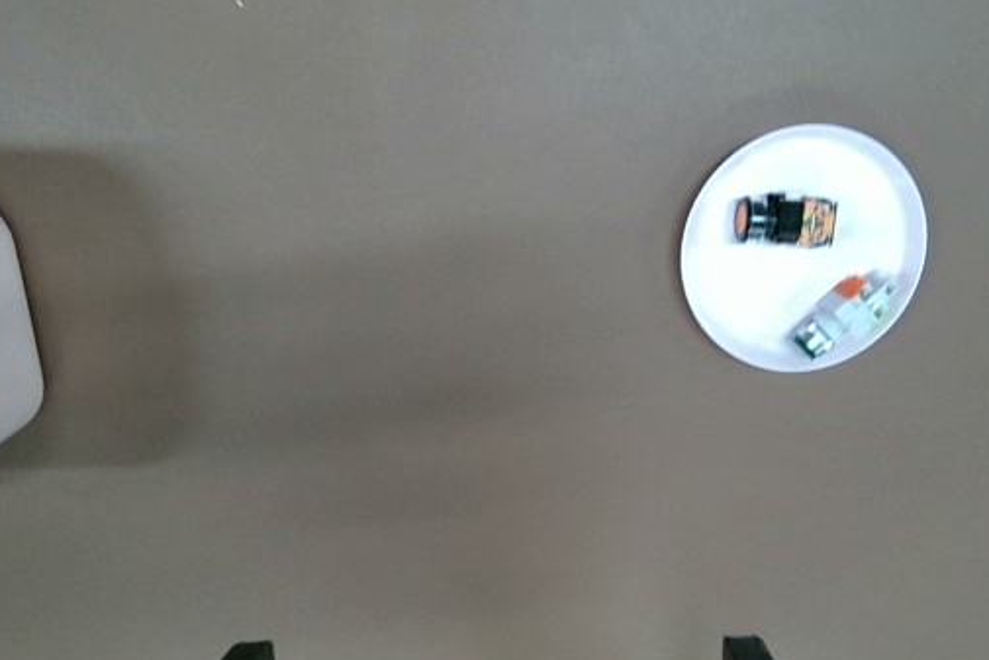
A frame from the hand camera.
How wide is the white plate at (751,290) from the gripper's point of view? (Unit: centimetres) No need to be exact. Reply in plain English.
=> I'd say 18 centimetres.
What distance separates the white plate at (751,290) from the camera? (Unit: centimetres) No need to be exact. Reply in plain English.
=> It's about 59 centimetres away.
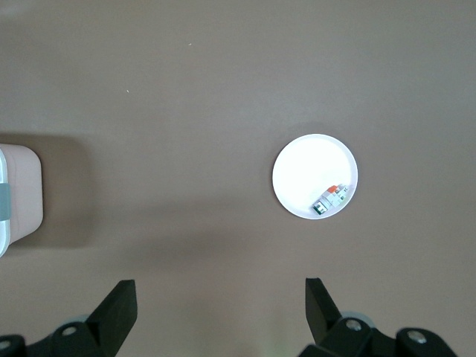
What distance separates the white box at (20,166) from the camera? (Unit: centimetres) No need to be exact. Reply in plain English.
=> It's about 55 centimetres away.
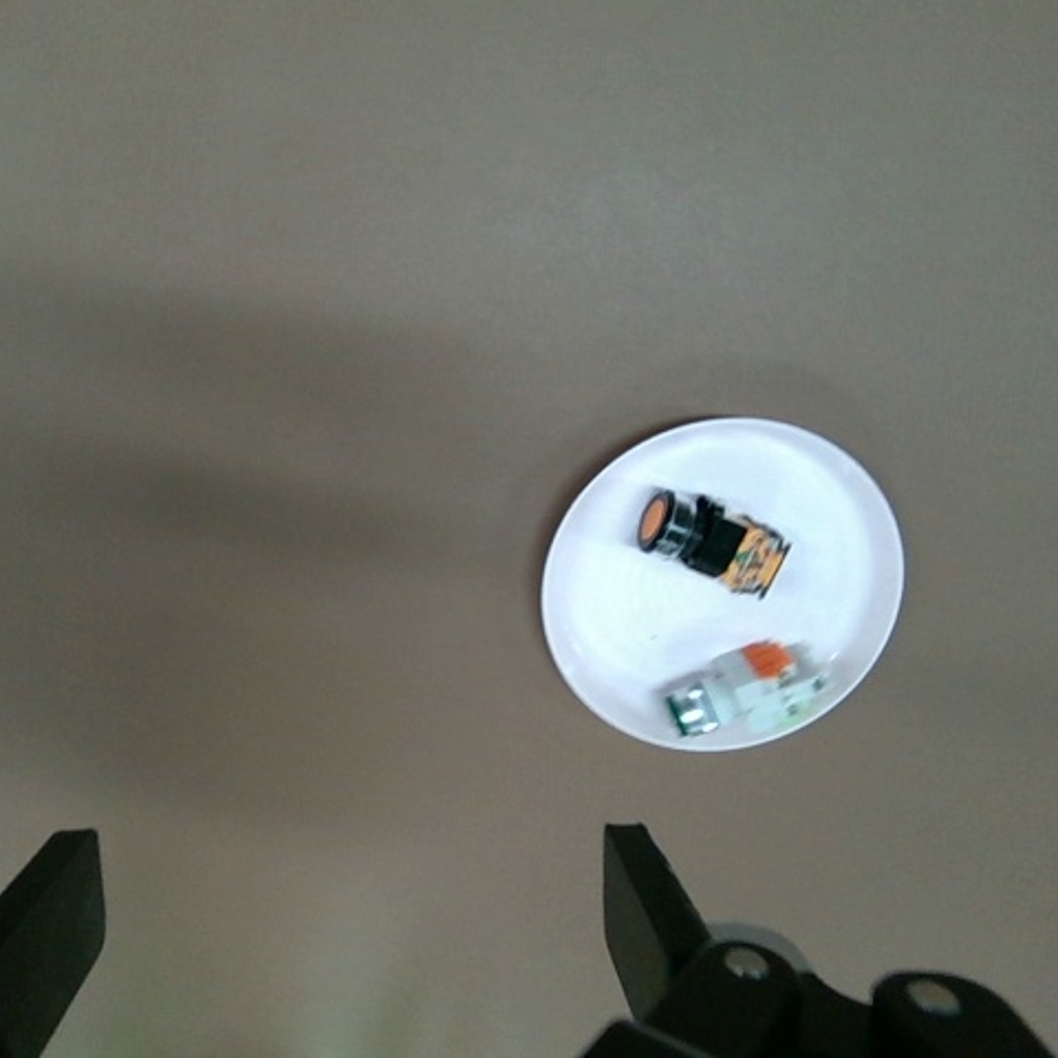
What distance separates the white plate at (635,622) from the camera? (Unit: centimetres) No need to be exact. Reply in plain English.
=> It's about 47 centimetres away.
